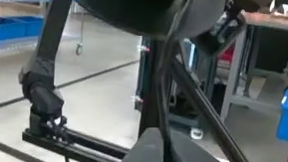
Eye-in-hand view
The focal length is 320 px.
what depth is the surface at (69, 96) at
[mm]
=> 3029 mm.
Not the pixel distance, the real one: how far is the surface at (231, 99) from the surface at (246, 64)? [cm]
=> 52.9 cm.
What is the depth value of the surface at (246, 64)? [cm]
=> 280.1 cm.
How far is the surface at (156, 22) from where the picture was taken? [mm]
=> 109 mm.
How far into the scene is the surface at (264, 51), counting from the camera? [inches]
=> 125.8 in.
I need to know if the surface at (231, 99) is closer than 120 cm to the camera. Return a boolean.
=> False
